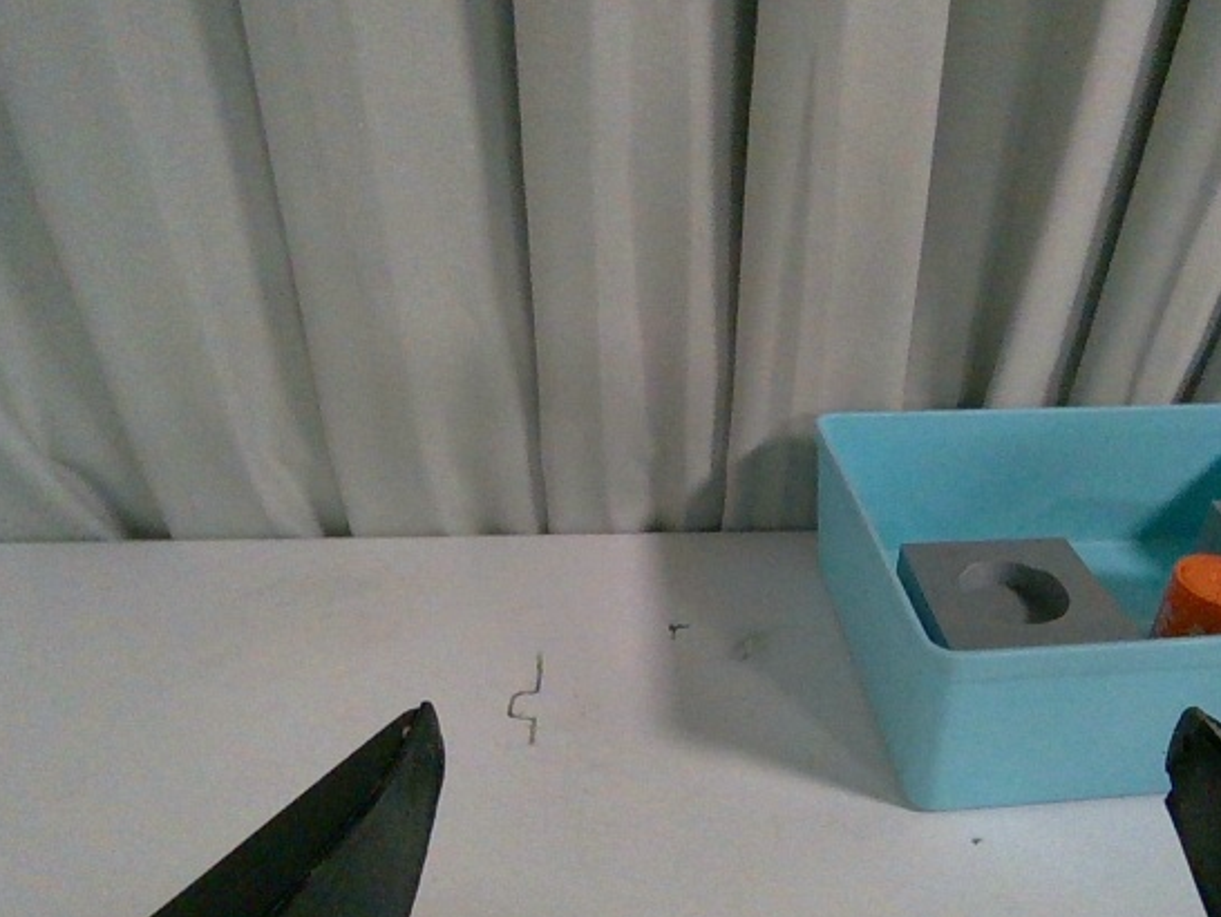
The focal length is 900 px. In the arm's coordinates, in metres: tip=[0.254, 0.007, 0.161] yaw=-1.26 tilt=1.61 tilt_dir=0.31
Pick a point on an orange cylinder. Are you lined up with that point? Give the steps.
Orange cylinder: pixel (1215, 596)
Where the gripper would land, going straight down: below the image
Offset right in the image ≈ 0.240 m
Offset up in the image ≈ 0.277 m
Image right, in the arm's axes = (cos(yaw), sin(yaw)) = (cos(-1.26), sin(-1.26)) = (0.306, -0.952)
Image up, in the arm's axes = (-sin(yaw), cos(yaw)) = (0.952, 0.306)
Move = offset right × image right + offset up × image up = 0.240 × (0.306, -0.952) + 0.277 × (0.952, 0.306) = (0.337, -0.144) m
Goal = tip + move = (0.254, 0.007) + (0.337, -0.144) = (0.591, -0.137) m
Length of the move = √(0.337² + (-0.144)²) = 0.366 m
Lined up (within 0.02 m)? 0.366 ≥ 0.02, so no
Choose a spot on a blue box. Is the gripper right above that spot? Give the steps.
Blue box: pixel (1023, 723)
Where the gripper would land, going straight down: below the image
Offset right in the image ≈ 0.134 m
Offset up in the image ≈ 0.217 m
Image right, in the arm's axes = (cos(yaw), sin(yaw)) = (cos(-1.26), sin(-1.26)) = (0.306, -0.952)
Image up, in the arm's axes = (-sin(yaw), cos(yaw)) = (0.952, 0.306)
Move = offset right × image right + offset up × image up = 0.134 × (0.306, -0.952) + 0.217 × (0.952, 0.306) = (0.248, -0.061) m
Goal = tip + move = (0.254, 0.007) + (0.248, -0.061) = (0.502, -0.054) m
Length of the move = √(0.248² + (-0.061)²) = 0.255 m
Lined up (within 0.02 m)? 0.255 ≥ 0.02, so no
